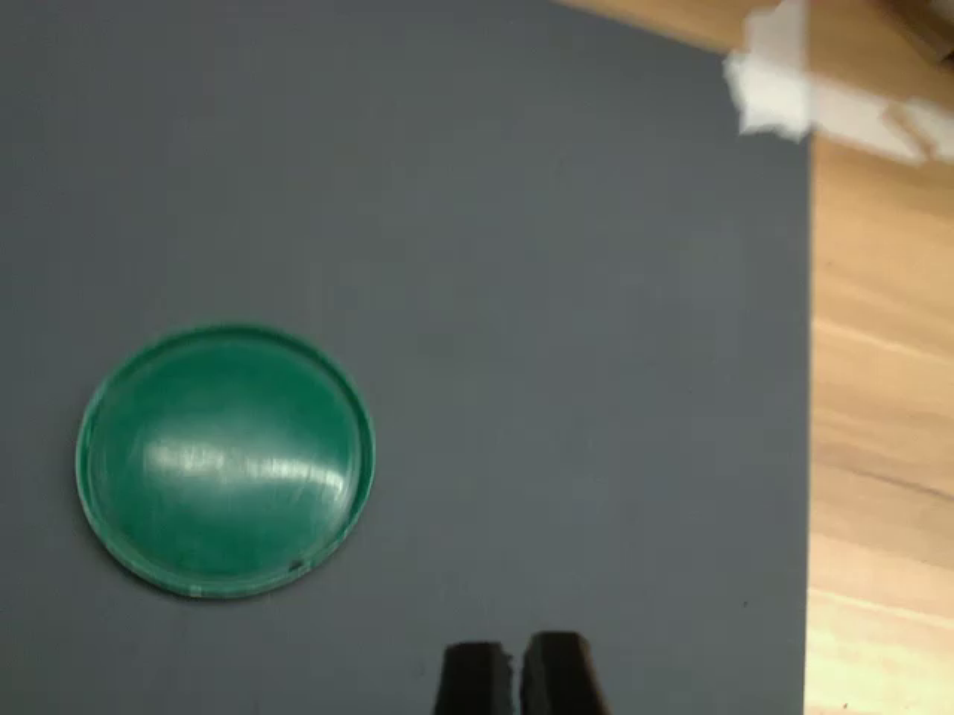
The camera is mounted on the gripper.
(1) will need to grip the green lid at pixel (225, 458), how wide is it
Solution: 8.7 centimeters
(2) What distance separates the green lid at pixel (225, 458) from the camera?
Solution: 28.1 centimeters
